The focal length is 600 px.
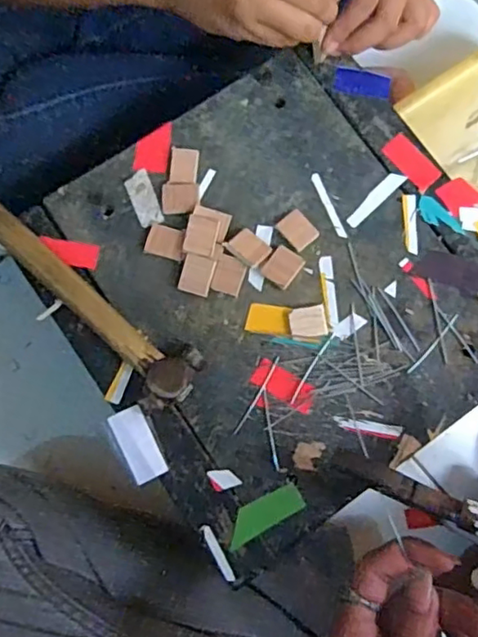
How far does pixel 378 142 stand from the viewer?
0.406 metres

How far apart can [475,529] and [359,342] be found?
5.34 inches

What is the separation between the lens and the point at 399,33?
398mm

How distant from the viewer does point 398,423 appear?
37.0cm

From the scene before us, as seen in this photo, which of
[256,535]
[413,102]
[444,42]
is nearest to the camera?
[256,535]

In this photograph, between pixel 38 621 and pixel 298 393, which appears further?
pixel 38 621

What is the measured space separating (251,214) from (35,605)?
30.9 centimetres

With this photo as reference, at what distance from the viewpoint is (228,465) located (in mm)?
378

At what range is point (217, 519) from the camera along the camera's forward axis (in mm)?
372

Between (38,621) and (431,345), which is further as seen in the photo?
(38,621)

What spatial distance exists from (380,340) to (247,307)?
8.9cm

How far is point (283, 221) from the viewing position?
399 mm

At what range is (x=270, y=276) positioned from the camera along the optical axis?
1.293ft

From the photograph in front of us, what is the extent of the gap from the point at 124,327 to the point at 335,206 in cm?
15.9

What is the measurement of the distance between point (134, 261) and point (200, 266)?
0.046 m

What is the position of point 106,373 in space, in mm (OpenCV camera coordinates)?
(-82, 34, 397)

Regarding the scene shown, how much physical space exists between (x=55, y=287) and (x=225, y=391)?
124 mm

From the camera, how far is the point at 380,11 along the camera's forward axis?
0.390 metres

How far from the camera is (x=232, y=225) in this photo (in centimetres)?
40.3

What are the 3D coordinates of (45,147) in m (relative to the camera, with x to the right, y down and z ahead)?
(-0.144, -0.130, 0.482)

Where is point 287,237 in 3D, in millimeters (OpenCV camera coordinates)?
(33, -54, 398)

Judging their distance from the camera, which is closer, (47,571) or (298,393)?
(298,393)

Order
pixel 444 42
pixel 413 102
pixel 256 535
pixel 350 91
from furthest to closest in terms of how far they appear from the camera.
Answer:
pixel 444 42
pixel 413 102
pixel 350 91
pixel 256 535
